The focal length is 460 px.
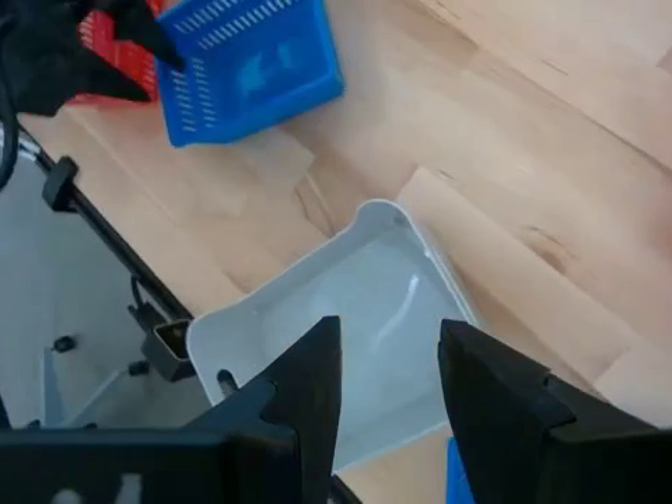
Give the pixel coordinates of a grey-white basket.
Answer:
(326, 308)

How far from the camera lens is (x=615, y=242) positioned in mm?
292

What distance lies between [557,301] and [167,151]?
37.9 centimetres

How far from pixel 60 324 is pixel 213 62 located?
181.3 cm

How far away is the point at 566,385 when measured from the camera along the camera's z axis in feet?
0.228

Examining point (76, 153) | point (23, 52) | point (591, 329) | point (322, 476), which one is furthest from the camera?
point (76, 153)

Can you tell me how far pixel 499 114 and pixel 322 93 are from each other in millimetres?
135

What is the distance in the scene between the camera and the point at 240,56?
418mm

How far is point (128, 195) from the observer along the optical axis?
0.480 m

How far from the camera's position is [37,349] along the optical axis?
1.937m

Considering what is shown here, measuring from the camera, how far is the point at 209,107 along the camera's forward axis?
416mm

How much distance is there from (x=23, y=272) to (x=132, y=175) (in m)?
1.880

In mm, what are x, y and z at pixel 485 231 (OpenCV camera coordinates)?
(109, -15, 328)

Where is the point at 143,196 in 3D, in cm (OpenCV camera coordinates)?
(-19.7, -5.7, 47.2)

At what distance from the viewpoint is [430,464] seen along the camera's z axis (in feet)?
1.130

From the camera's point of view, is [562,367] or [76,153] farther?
[76,153]

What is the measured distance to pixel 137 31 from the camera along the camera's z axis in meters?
0.325

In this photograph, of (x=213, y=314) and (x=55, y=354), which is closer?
(x=213, y=314)
